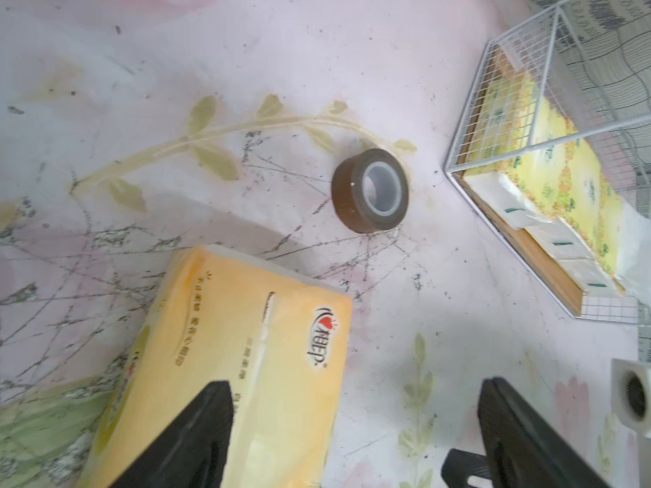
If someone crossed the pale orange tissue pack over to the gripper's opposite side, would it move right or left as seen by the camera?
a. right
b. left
a

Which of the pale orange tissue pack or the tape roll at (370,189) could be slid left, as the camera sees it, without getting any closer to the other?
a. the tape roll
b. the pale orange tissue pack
b

